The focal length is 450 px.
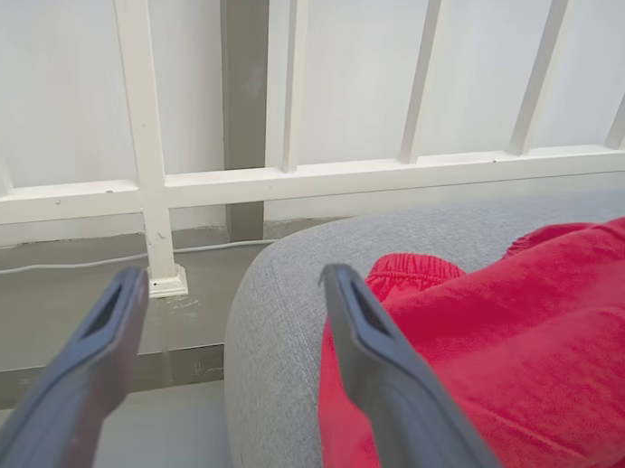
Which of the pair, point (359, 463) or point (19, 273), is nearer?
point (359, 463)

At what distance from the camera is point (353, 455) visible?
0.17 m

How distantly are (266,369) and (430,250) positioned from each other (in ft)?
0.46

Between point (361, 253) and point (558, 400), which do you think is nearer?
point (558, 400)

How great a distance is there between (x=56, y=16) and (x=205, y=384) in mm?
630

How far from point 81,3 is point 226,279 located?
1.671ft

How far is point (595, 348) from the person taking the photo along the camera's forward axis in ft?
0.50

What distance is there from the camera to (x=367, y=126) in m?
0.93

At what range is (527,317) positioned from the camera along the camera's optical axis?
0.19 metres

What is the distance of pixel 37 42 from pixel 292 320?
0.68 meters

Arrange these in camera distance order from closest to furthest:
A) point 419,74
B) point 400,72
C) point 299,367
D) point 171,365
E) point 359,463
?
point 359,463
point 299,367
point 171,365
point 419,74
point 400,72

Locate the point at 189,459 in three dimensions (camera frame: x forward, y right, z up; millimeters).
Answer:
(519, -147, -278)

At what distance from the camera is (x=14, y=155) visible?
0.72m

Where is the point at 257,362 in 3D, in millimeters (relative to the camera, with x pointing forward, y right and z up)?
(305, -37, -90)

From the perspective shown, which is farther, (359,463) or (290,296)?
(290,296)

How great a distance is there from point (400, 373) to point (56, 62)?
0.81m

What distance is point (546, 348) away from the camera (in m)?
0.16

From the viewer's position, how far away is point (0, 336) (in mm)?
554

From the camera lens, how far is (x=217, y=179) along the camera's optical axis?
2.059ft

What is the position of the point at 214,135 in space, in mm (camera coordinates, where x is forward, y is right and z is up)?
(858, -189, 196)

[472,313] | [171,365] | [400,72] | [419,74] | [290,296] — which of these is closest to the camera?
[472,313]

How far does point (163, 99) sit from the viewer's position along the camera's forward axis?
0.79 m

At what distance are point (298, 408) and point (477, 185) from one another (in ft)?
2.20
